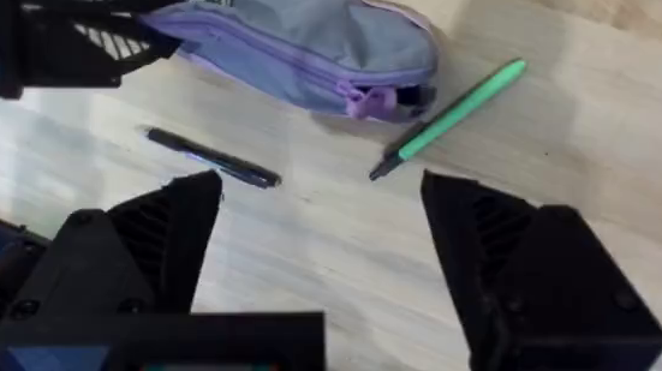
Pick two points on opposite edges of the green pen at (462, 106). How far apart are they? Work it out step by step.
Actual size ≈ 14.7 cm
Edge pixels: (369, 177), (524, 60)
Apparent size = √((524 - 369)² + (177 - 60)²) = 194 px
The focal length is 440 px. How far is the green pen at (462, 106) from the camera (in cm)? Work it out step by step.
Distance from the camera = focal length × actual size / apparent size = 440 × 14.7 / 194 = 33.3 cm
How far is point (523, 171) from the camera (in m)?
0.343
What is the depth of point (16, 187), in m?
0.485
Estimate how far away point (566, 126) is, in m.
0.324
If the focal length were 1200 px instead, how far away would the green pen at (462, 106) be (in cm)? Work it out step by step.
Distance from the camera = focal length × actual size / apparent size = 1200 × 14.7 / 194 = 90.9 cm
